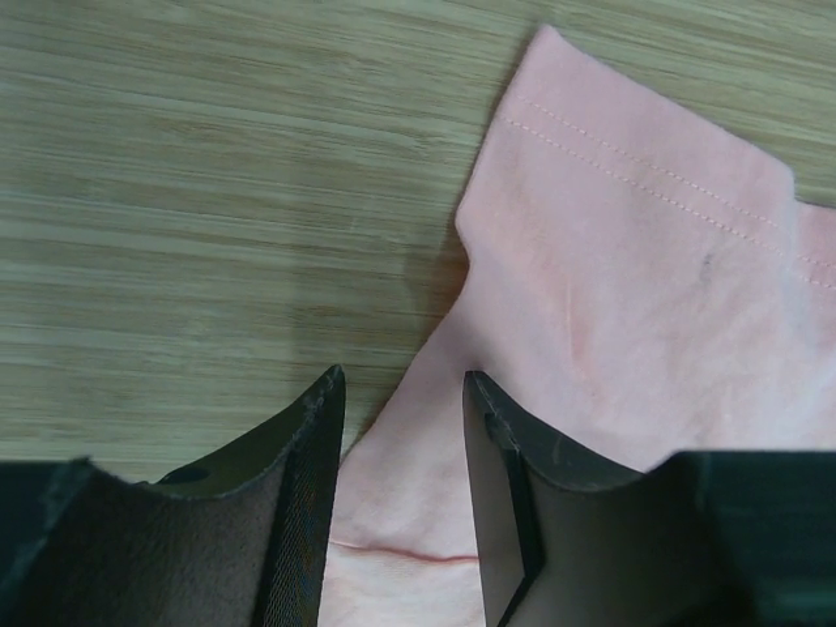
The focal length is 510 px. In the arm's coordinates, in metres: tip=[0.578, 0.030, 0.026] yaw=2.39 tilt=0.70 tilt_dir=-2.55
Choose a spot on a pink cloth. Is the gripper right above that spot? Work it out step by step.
Pink cloth: at (648, 297)
Where the gripper would land: (403, 372)
Gap right in the picture: about 0.080 m
Gap up in the picture: about 0.021 m
Picture right, in the arm's axes = (cos(yaw), sin(yaw)) = (cos(2.39), sin(2.39)) = (-0.731, 0.683)
Picture up, in the arm's axes = (-sin(yaw), cos(yaw)) = (-0.683, -0.731)
Move = gap right * picture right + gap up * picture up = 0.080 * (-0.731, 0.683) + 0.021 * (-0.683, -0.731) = (-0.073, 0.039) m
Goal = tip + move = (0.578, 0.030) + (-0.073, 0.039) = (0.505, 0.069) m
Length of the move = sqrt((-0.073)^2 + 0.039^2) = 0.083 m
Lined up (within 0.02 m)? 0.083 >= 0.02, so no
